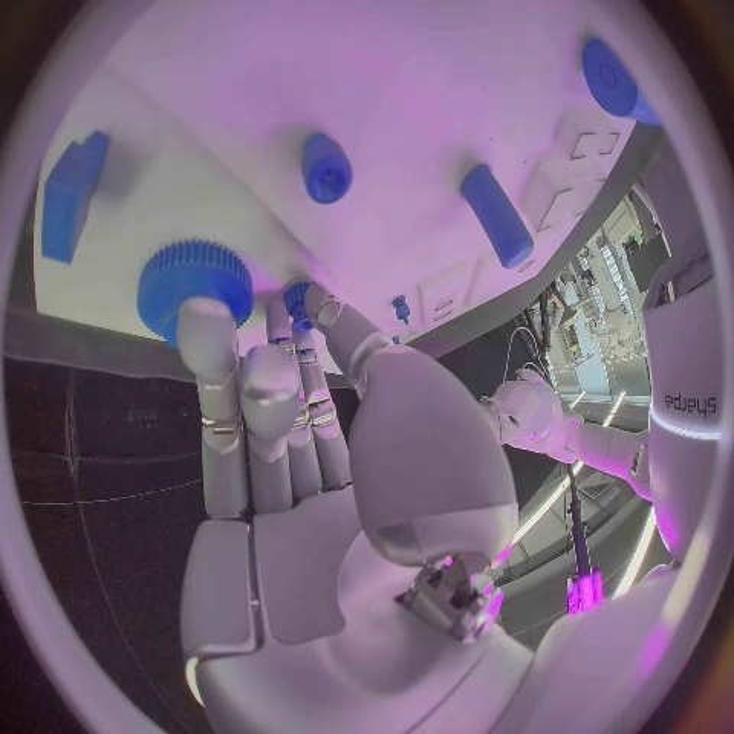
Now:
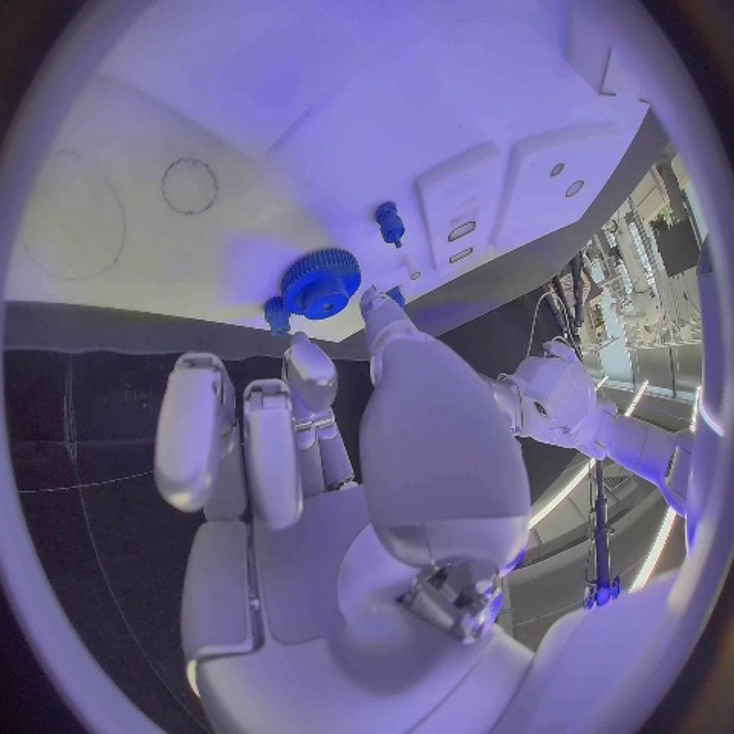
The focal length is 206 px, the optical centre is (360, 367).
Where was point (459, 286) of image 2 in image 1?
[440, 331]
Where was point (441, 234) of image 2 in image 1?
[430, 308]
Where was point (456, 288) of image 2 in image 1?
[438, 332]
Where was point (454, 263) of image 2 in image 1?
[437, 320]
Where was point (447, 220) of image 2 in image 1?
[435, 301]
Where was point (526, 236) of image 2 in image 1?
[492, 295]
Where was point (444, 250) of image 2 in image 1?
[431, 315]
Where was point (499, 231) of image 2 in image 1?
[470, 299]
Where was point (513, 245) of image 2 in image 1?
[481, 302]
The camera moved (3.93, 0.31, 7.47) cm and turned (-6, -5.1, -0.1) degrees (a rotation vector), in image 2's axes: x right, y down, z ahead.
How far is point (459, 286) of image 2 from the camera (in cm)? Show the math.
In image 1: (440, 331)
Lens distortion: too large to triangulate
Depth ≈ 27.6 cm
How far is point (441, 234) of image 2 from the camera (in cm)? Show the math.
In image 1: (430, 308)
Lens distortion: too large to triangulate
Depth ≈ 13.5 cm
